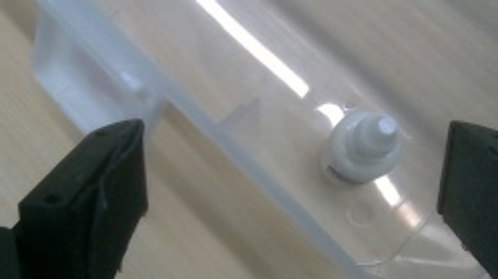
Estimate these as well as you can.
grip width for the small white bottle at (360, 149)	3.1 centimetres
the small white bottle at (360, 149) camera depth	17.6 centimetres
